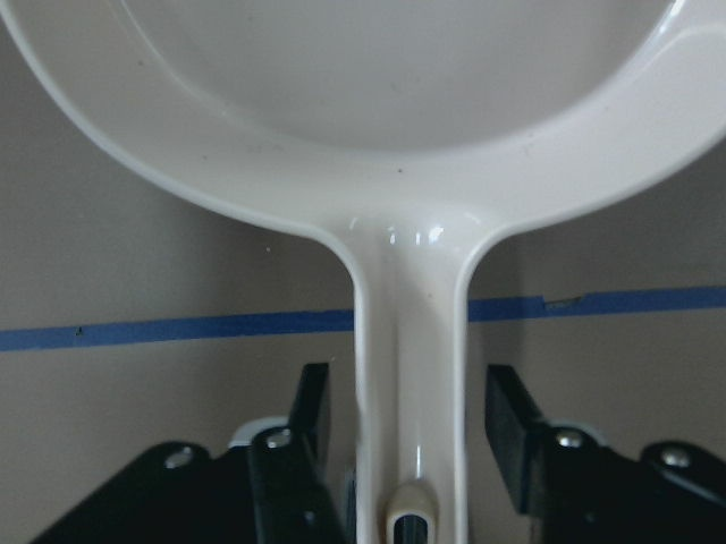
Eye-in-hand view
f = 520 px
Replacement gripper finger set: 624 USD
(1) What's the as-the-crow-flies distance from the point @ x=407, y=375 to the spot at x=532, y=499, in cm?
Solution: 5.3
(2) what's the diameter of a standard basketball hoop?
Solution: A standard basketball hoop is 18 inches (about 46 cm) in diameter.
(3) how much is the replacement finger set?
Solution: The replacement gripper finger set costs 624 USD.
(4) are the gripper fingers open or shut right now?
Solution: Open, one either side of the handle
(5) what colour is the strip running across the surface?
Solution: The strip is blue.
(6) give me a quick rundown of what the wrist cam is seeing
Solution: A glossy white object with a wide rounded dish and a straight handle lies on a plain greyish surface. A strip of blue tape runs across the surface behind the handle. Two black gripper fingers come in from the bottom, one on each side of the handle.
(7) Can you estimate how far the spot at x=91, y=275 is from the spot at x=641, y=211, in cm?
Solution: 21.8
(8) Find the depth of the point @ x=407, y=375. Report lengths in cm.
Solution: 15.7
